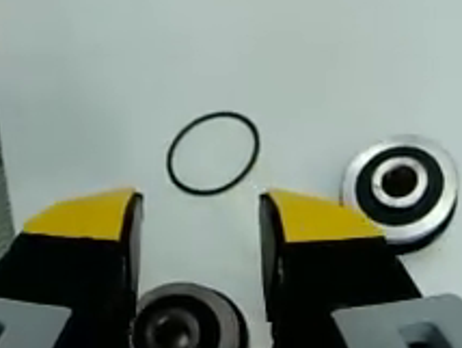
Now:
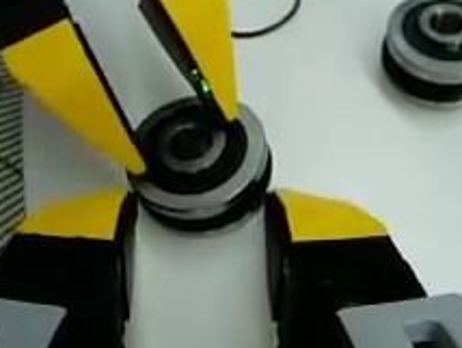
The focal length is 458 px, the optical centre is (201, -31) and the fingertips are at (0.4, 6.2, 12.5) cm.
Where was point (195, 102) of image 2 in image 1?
[167, 292]
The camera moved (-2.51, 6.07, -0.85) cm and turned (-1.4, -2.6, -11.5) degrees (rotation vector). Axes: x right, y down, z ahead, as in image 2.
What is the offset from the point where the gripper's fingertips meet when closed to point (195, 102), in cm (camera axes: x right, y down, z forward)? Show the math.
Same point in image 1: (167, 292)
Lens distortion: too large to triangulate
Estimated depth ≈ 13.8 cm
Right of the camera = (x - centre x) * depth / focal length = (195 - 201) * 13.8 / 458 = -0.2 cm
Down from the camera = (y - centre y) * depth / focal length = (102 - (-31)) * 13.8 / 458 = 4.0 cm
Offset = (right, down, depth) - fingertips = (-0.2, 4.0, 13.8) - (0.4, 6.2, 12.5) = (-0.6, -2.2, 1.3) cm
Between the fingers? no
